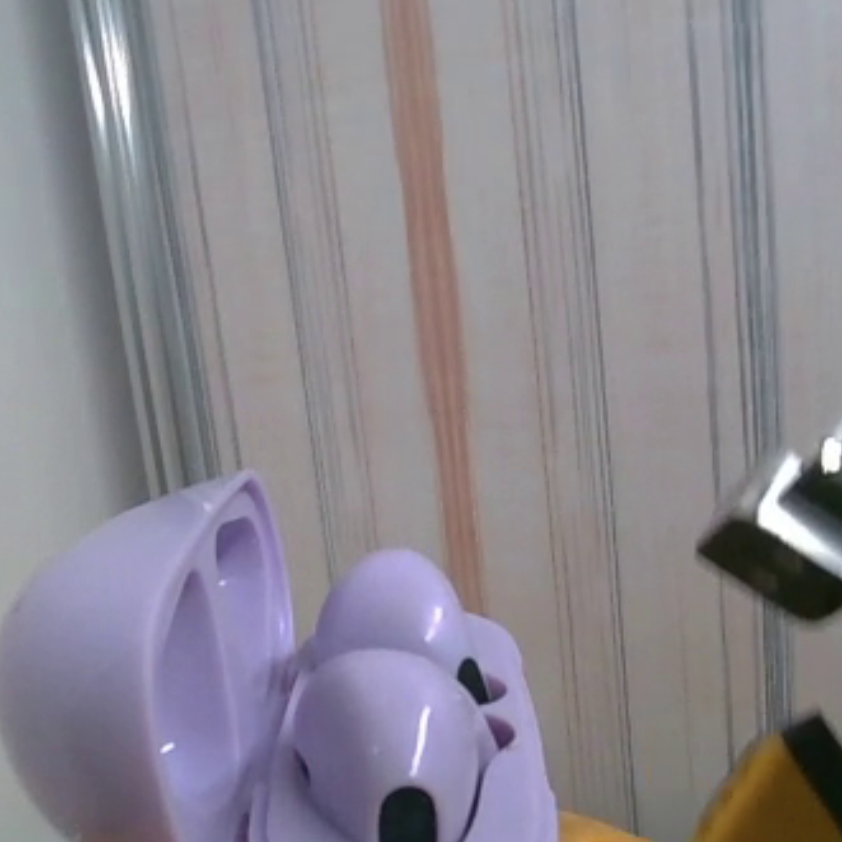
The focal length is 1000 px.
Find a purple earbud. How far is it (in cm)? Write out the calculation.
Location: (393, 738)
Opposite edges: (294, 732), (480, 773)
Size in pixels = √((480 - 294)² + (773 - 732)²) = 190 px
Real size ≈ 1.2 cm
Distance = focal length × real size / size in pixels = 1000 × 1.2 / 190 = 6.3 cm
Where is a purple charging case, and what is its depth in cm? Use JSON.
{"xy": [148, 675], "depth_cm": 5.7}
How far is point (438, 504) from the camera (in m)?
0.776
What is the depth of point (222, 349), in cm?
82.5
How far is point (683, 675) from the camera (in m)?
0.725
